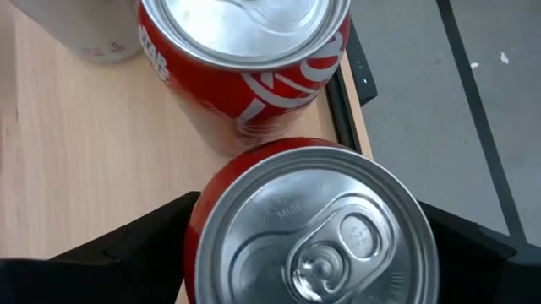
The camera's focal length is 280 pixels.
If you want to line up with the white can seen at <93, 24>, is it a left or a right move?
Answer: Left
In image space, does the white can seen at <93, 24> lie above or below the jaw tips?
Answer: Above
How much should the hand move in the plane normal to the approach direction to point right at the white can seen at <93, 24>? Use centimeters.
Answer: Left 10.2 centimeters, then up 6.9 centimeters
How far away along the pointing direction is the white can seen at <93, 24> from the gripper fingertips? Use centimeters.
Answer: 6.0 centimeters
